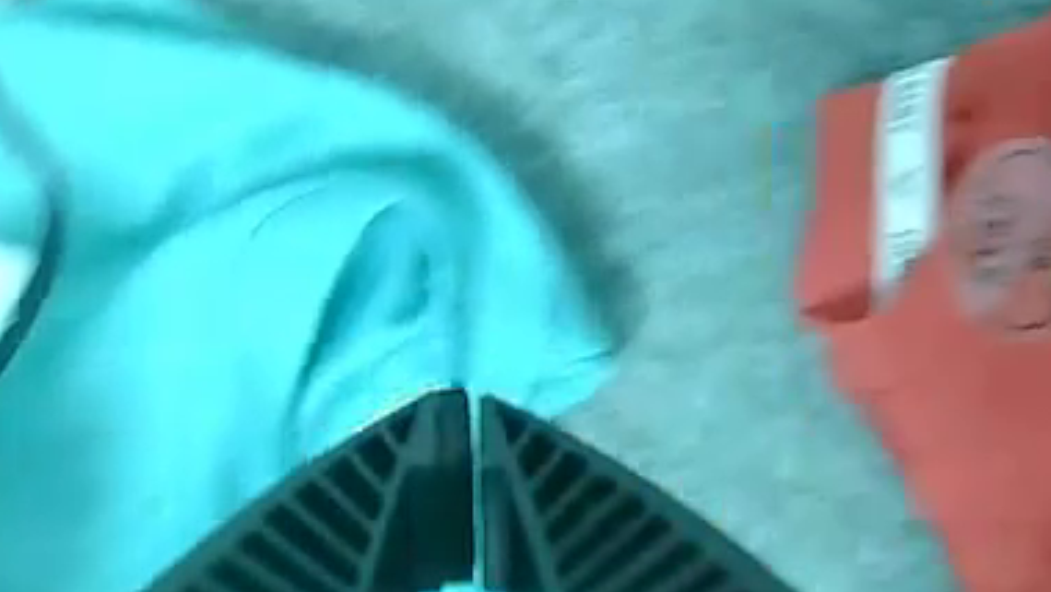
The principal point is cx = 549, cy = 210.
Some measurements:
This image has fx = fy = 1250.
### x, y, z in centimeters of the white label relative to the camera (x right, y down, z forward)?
(7.0, -0.6, 23.9)

